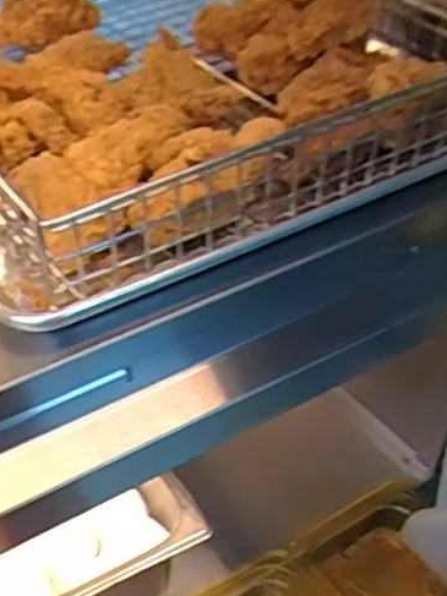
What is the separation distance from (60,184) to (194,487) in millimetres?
667

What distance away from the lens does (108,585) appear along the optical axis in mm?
621

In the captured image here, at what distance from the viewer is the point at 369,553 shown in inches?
33.26

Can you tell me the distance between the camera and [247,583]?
2.546ft

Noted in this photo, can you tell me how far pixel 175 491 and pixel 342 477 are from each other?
36.1 centimetres

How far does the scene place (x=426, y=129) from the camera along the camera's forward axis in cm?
61.2

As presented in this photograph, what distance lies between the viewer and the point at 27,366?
19.00 inches

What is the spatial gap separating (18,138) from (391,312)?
37.8cm

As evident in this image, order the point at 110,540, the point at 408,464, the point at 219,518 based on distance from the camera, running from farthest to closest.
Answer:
the point at 219,518 > the point at 408,464 > the point at 110,540

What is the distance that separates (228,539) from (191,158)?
0.758 meters

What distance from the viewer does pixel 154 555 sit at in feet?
2.130

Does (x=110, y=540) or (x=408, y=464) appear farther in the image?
(x=408, y=464)

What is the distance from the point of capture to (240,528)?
1102 mm

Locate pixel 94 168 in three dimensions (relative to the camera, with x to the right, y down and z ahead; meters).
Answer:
(-0.087, -0.085, 0.517)

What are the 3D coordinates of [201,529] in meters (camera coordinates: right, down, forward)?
(-0.019, 0.212, 0.669)

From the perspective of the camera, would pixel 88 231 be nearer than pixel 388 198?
Yes

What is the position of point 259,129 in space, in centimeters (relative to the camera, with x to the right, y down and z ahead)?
(2.3, -11.4, 55.1)

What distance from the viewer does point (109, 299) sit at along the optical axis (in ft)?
1.519

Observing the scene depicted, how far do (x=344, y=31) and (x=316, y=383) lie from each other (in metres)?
0.282

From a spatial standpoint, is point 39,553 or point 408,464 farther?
point 408,464

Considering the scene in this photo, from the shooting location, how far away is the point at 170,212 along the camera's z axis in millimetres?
501

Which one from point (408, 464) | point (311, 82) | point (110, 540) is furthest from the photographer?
point (408, 464)

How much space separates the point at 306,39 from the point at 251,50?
0.052m
